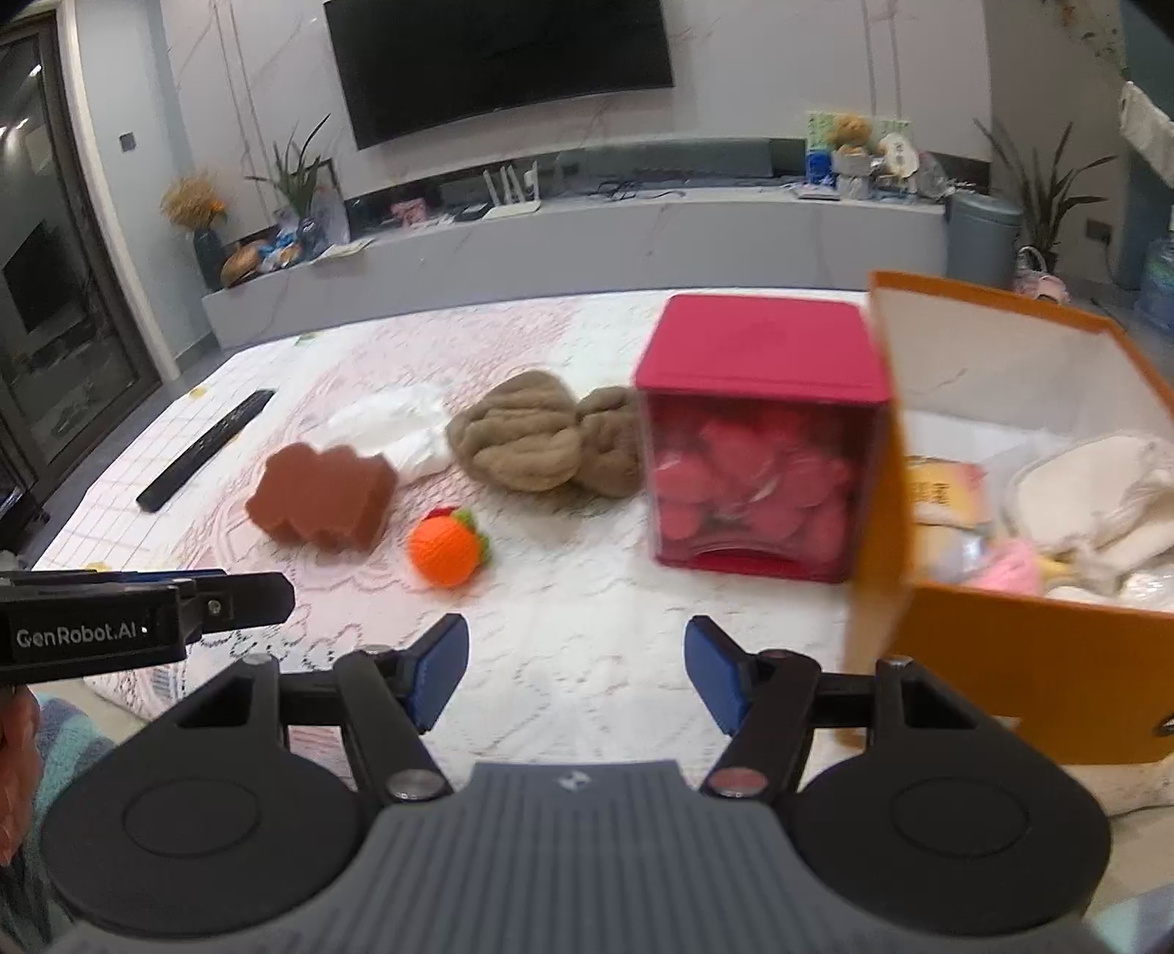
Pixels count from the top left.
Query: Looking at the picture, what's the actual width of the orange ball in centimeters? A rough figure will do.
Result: 4
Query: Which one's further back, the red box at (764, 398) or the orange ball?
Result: orange ball
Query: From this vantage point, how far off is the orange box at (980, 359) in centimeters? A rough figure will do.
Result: 32
